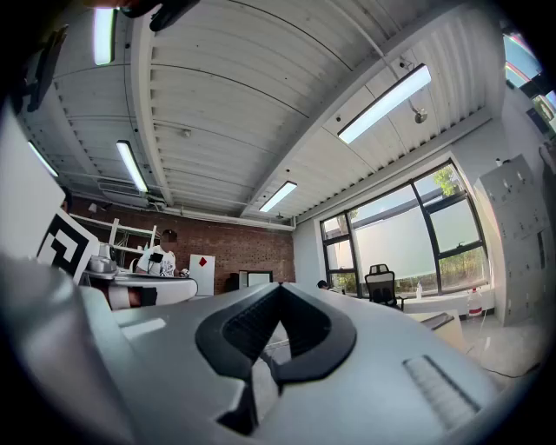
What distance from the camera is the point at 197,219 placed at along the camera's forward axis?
3.144 m

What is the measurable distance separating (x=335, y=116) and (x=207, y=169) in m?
2.088

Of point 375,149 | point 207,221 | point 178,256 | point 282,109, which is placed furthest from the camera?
point 207,221

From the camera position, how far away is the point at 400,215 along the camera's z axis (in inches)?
81.11

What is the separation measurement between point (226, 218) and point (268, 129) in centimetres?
237.7

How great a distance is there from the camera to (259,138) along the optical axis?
1.548m

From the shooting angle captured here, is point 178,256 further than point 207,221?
No

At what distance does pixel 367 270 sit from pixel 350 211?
147.9 centimetres

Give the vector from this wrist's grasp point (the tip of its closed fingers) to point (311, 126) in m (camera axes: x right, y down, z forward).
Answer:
(0.327, -1.076, 1.126)

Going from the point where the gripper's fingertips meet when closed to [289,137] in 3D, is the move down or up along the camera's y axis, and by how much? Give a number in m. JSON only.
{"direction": "up", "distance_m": 1.149}

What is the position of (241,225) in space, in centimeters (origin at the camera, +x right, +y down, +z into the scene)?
(-118.0, 15.8, 374.9)

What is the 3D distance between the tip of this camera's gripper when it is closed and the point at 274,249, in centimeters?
402.5

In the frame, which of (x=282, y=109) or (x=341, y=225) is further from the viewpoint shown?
(x=341, y=225)

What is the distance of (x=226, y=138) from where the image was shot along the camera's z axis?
58.37 inches

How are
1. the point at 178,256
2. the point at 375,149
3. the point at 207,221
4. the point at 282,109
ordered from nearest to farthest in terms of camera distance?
the point at 282,109 < the point at 375,149 < the point at 178,256 < the point at 207,221

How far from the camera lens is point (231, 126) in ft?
4.368

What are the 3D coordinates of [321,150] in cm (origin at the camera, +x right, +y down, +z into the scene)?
(60.1, -105.0, 180.1)

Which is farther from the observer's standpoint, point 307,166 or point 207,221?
point 207,221

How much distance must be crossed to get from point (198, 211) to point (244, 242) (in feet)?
5.122

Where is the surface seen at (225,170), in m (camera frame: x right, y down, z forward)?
(-0.974, -0.851, 2.071)

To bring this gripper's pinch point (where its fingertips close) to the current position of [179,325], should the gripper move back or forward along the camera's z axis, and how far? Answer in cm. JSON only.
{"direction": "back", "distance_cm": 5.5}

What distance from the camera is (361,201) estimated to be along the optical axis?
273.9 cm

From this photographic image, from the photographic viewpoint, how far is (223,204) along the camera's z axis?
322.2 cm

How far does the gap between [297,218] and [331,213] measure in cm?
122.5

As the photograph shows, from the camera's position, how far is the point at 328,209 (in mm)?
3343

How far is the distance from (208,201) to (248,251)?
1.734m

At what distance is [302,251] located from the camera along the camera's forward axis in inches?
157.49
